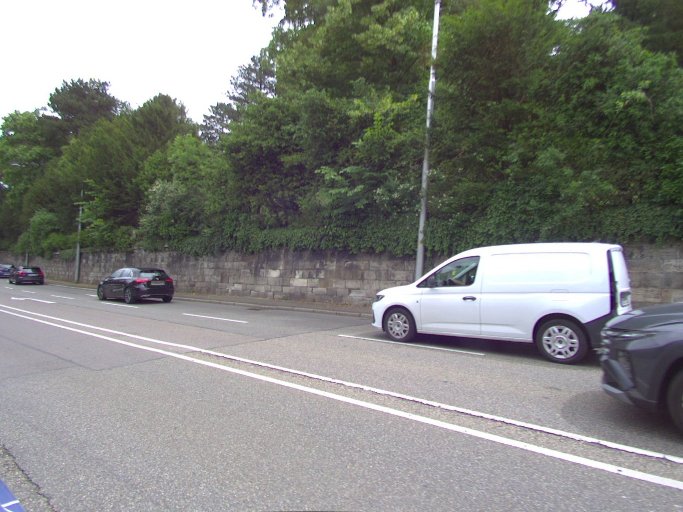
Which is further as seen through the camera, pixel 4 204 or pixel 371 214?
pixel 4 204

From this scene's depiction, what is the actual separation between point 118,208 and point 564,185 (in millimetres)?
24508

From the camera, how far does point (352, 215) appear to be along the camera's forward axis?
13.8 meters

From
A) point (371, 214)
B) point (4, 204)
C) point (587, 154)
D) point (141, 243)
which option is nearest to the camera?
point (587, 154)

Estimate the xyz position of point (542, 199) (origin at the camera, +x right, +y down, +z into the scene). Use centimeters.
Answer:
(486, -133, 1071)

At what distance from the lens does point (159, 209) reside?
21.8 meters

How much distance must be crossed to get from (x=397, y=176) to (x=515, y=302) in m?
7.27

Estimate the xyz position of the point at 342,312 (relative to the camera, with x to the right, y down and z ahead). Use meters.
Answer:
(0.00, 1.86, 14.38)

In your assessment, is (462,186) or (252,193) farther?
(252,193)

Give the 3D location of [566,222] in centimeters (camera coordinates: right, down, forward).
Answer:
(528, -77, 1041)

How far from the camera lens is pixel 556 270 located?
6.67m

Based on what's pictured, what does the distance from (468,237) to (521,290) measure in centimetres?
506

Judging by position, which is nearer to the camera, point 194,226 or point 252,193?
point 252,193

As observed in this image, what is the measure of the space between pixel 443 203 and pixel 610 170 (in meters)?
4.17

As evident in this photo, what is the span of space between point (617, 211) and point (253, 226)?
12.5 metres

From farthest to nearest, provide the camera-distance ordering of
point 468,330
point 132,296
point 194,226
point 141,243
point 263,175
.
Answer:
point 141,243 > point 194,226 > point 263,175 > point 132,296 > point 468,330

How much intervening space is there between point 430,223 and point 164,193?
14600 mm

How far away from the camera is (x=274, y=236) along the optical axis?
1696 cm

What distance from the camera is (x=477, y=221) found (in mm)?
11659

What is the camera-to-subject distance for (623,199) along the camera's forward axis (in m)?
9.67

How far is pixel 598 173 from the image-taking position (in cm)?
989

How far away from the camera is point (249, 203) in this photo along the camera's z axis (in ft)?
59.1

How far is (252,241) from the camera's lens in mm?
17351
